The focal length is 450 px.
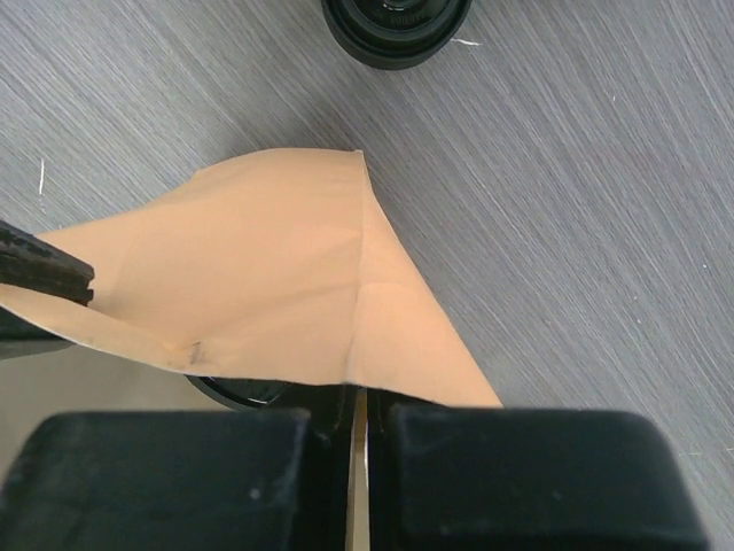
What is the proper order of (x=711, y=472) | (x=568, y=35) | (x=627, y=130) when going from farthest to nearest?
1. (x=711, y=472)
2. (x=627, y=130)
3. (x=568, y=35)

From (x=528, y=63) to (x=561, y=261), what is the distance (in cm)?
14.4

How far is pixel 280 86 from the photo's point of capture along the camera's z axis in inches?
11.41

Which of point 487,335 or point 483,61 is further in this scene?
point 487,335

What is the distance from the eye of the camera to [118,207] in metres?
0.309

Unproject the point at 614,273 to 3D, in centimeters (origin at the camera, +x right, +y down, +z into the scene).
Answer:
(19.2, -0.1, 34.9)

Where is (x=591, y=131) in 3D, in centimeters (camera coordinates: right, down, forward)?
(15.6, -10.0, 31.2)

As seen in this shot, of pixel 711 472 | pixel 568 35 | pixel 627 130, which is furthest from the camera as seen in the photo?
pixel 711 472

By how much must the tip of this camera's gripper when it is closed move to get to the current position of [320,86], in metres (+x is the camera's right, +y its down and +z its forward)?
(-0.029, -0.141, 0.142)

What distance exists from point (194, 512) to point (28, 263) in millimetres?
60

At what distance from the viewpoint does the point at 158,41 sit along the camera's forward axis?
0.277 m

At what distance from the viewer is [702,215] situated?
33.8 cm

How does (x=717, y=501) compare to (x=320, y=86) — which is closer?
(x=320, y=86)

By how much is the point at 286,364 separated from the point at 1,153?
0.321 m

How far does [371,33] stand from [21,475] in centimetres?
26.0

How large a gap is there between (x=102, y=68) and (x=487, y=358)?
13.47 inches

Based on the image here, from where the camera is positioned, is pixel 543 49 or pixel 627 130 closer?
pixel 543 49

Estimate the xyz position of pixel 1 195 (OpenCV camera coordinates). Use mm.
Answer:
(-249, -54, 301)

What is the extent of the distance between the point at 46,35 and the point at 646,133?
399mm

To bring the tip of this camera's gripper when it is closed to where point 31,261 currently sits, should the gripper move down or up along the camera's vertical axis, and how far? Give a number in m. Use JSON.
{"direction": "up", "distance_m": 0.020}

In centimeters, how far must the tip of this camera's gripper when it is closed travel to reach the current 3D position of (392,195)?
18.6

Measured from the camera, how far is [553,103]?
304 mm

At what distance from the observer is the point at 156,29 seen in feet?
0.901

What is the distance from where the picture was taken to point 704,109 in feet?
1.024

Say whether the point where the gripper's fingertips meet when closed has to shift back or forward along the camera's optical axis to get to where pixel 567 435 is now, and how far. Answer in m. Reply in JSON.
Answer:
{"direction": "back", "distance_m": 0.117}

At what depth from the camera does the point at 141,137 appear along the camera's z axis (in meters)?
0.295

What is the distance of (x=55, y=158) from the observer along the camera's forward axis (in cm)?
29.6
